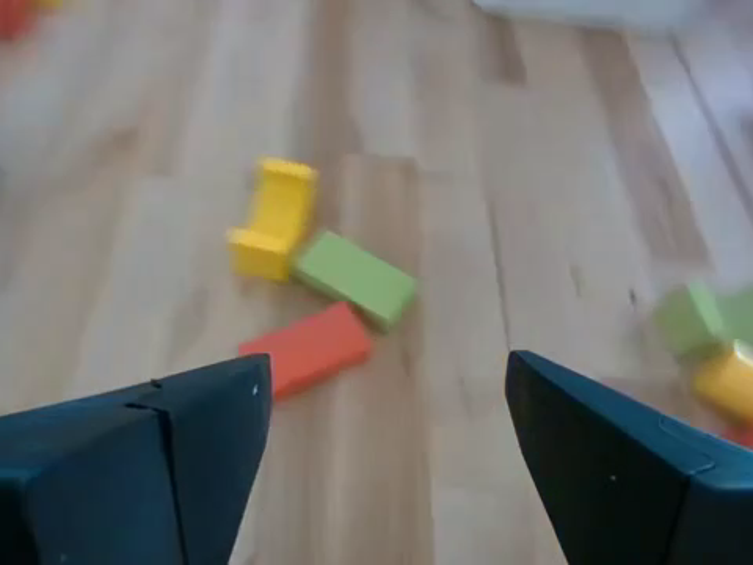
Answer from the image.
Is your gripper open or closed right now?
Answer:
It's open
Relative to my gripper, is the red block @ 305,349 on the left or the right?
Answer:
left
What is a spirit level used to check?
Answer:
Whether a surface is level
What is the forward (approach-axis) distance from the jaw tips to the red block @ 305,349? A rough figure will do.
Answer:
approximately 12 cm
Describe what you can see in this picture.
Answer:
Red, green and yellow blocks lie on a light wooden surface, with two dark gripper fingers reaching in from the bottom corners.
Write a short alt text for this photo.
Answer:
Colourful toy blocks scattered on a wooden surface, seen from between a gripper's dark fingers.
